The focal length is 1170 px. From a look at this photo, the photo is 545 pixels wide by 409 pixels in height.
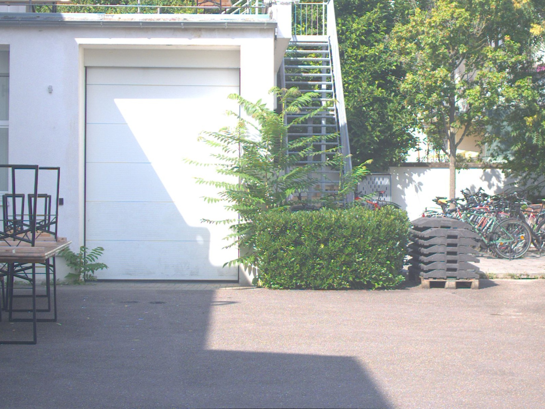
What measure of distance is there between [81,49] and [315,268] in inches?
201

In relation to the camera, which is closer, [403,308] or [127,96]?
[403,308]

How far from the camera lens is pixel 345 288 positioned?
51.9 ft

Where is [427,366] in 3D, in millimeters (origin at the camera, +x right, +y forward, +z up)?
(1247, 9410, -1300)

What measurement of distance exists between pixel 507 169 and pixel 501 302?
14.8 metres

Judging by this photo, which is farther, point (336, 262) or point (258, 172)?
point (258, 172)

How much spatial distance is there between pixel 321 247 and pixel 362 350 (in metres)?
5.43

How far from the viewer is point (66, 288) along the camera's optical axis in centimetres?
1666

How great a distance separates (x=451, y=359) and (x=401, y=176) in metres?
18.8

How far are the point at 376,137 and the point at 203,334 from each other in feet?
57.3

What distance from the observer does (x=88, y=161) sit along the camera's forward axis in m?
17.7

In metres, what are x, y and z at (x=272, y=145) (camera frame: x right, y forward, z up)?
(0.00, 17.63, 0.88)

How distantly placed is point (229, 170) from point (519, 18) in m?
9.06

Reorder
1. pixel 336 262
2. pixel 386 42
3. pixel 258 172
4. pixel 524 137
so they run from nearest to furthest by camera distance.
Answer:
pixel 336 262, pixel 258 172, pixel 524 137, pixel 386 42

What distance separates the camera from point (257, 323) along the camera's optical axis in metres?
12.2

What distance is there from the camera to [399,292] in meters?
15.9

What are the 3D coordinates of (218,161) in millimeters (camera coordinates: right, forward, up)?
(-857, 18487, 672)

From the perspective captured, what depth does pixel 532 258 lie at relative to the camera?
2075 centimetres

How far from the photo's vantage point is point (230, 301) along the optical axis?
14401 mm

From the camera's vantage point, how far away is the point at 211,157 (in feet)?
60.6

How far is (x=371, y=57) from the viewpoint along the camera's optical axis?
28797 millimetres

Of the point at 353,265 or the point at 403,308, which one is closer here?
the point at 403,308

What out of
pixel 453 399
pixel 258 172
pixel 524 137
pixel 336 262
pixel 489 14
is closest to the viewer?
pixel 453 399
